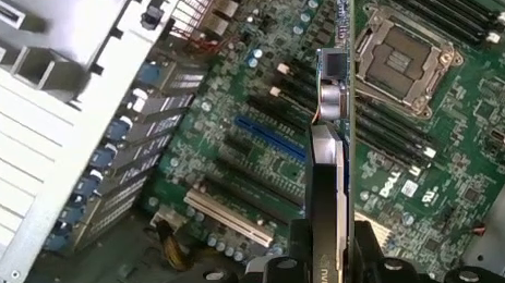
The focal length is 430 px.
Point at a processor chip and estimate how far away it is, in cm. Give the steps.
Position in the image: (404, 64)
Edges: (385, 94), (419, 35)
Size in pixels = √((419 − 385)² + (94 − 35)²) = 68 px
Real size ≈ 6.1 cm
Depth = focal length × real size / size in pixels = 430 × 6.1 / 68 = 38.6 cm
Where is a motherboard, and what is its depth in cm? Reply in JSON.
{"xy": [459, 77], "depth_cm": 38.7}
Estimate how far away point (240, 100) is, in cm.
38.6
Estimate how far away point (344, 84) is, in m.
0.16
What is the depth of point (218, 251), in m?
0.39
